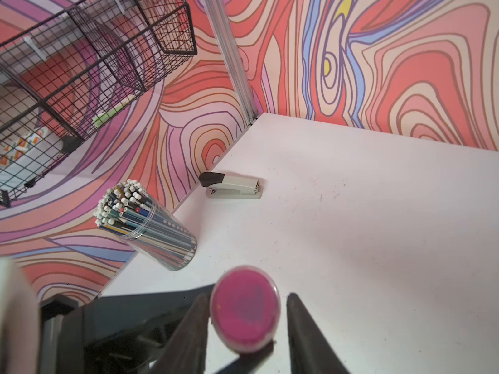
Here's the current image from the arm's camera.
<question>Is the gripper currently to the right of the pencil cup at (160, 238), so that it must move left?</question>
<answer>Yes.</answer>
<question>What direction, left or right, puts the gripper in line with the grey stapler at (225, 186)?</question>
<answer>Left.</answer>
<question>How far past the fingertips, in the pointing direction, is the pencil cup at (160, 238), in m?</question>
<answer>0.235 meters.</answer>
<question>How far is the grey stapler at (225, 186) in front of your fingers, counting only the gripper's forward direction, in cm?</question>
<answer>37.2 centimeters.</answer>
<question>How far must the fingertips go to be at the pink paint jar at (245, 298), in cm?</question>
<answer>0.9 centimeters.</answer>
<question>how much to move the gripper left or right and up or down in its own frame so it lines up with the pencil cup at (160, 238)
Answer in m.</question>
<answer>Left: 0.162 meters and down: 0.158 meters.</answer>
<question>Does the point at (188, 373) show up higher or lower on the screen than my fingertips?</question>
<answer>Lower.</answer>
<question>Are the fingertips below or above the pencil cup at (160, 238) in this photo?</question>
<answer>Below.</answer>
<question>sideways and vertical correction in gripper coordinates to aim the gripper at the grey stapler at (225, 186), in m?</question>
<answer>Left: 0.060 meters and down: 0.128 meters.</answer>
